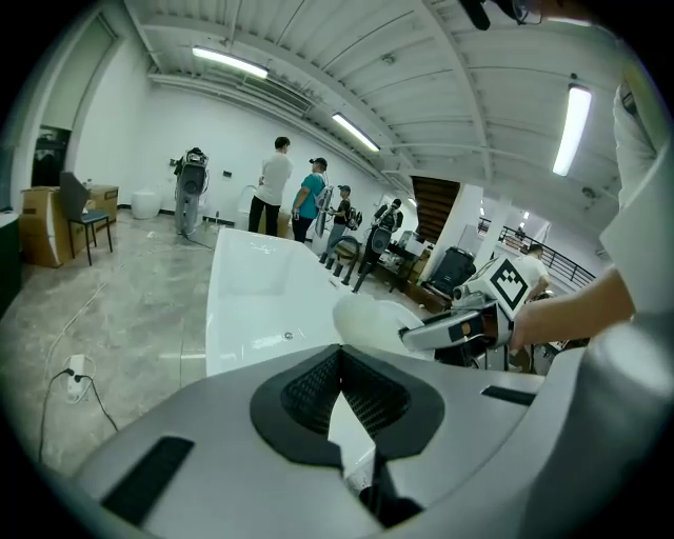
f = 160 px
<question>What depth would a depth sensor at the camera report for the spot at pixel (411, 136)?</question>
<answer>2.26 m</answer>
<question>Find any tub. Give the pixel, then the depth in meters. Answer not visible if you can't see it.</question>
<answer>(253, 283), 1.21 m</answer>
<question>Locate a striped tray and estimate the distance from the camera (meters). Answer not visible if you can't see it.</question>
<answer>not visible</answer>
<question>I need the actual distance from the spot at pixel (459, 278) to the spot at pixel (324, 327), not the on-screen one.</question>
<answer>2.86 m</answer>
